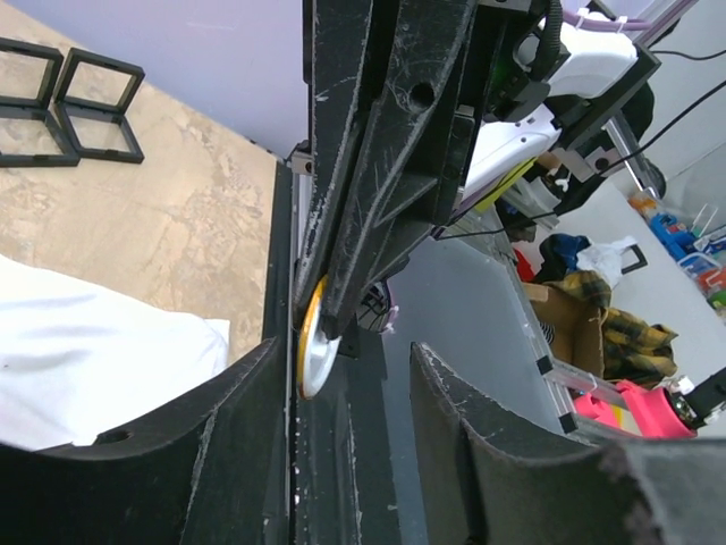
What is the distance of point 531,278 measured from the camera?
2217mm

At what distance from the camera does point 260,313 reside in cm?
47.7

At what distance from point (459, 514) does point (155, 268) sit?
424 mm

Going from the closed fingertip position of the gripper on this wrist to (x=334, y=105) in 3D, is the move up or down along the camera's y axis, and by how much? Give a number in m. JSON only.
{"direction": "up", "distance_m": 0.079}

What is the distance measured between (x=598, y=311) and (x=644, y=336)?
0.188 meters

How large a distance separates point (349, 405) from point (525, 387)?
0.399 meters

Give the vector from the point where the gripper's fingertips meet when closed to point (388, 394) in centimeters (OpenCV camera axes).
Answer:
(3.0, 11.4, 37.0)

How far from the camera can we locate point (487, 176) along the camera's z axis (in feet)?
1.538

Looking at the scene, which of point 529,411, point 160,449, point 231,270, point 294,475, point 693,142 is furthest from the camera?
point 693,142

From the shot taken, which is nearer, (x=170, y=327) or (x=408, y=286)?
(x=170, y=327)

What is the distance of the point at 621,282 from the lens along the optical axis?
7.802 ft

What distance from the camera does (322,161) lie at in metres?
0.142

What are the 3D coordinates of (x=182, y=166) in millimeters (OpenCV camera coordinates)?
(-230, -134, 537)

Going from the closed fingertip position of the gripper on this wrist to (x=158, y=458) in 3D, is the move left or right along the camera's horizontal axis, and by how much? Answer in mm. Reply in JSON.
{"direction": "left", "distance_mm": 19}

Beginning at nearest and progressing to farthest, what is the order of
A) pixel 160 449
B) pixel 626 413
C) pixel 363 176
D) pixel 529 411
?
pixel 160 449, pixel 363 176, pixel 529 411, pixel 626 413

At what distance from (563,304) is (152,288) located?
113.7cm

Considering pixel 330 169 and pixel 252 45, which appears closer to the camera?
pixel 330 169

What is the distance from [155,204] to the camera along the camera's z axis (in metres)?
0.473

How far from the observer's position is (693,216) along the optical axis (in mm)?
2525

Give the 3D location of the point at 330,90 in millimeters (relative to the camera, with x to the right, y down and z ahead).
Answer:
(-13, -60, 142)

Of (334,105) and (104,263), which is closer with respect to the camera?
(334,105)

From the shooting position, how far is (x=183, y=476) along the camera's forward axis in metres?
0.064

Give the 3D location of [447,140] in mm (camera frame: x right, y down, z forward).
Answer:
(29, -51, 167)

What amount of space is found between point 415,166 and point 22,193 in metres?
0.384

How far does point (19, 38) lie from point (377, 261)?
57.9 cm

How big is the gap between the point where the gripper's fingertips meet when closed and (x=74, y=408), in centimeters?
26.7

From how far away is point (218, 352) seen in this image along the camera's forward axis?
40.5 centimetres
